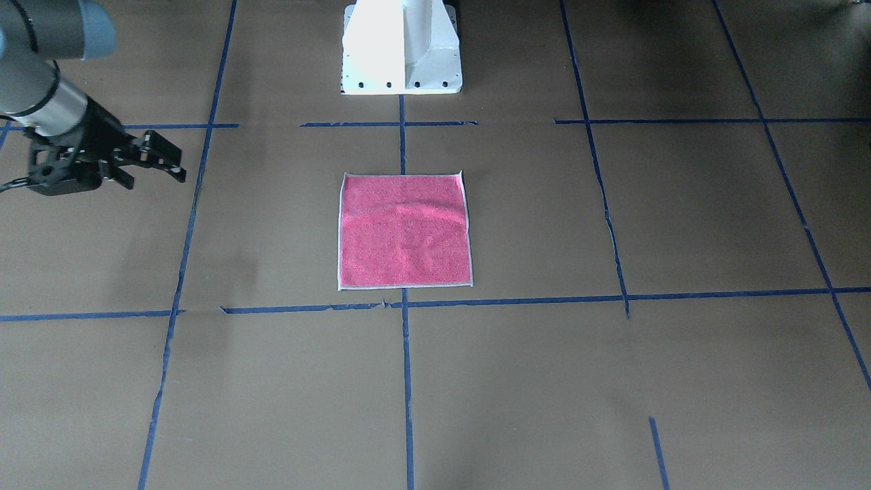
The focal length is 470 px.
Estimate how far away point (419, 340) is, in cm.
80.9
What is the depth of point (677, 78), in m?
1.080
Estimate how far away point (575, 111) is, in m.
1.028
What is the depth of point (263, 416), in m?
0.751
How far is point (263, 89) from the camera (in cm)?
101.6
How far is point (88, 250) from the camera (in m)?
0.849
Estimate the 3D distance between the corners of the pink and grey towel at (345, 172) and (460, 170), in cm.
22.9
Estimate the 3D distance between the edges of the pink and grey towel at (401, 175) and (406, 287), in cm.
23.1
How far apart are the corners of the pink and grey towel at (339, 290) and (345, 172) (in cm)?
24.3
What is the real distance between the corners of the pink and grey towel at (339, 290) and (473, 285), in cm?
24.3
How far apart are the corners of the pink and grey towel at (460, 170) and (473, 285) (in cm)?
24.3
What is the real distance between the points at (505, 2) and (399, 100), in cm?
40.4
